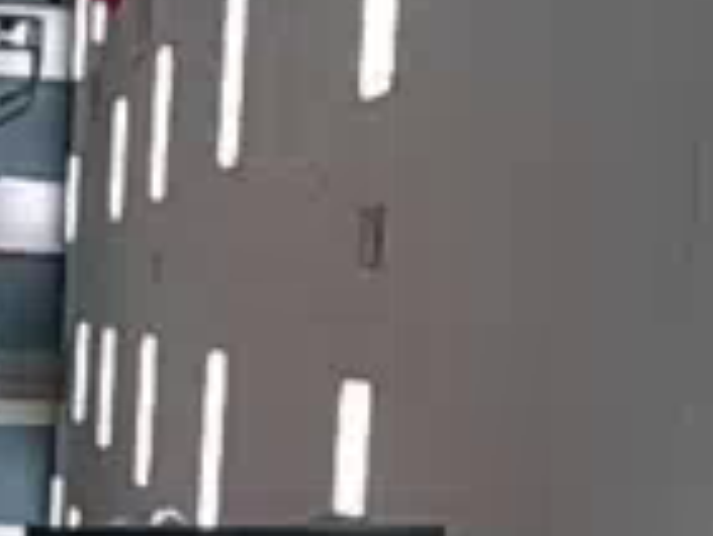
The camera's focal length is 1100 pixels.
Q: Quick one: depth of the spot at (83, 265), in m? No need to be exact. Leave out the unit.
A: 8.1
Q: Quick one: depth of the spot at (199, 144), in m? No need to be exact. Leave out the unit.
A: 6.6
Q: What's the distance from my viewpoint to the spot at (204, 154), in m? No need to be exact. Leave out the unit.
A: 6.5
